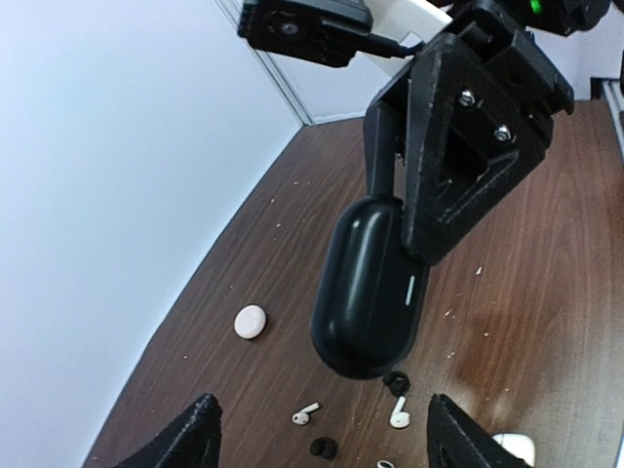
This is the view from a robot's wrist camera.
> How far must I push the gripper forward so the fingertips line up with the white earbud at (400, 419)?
11.7 cm
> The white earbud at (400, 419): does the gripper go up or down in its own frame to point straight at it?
down
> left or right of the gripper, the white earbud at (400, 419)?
right
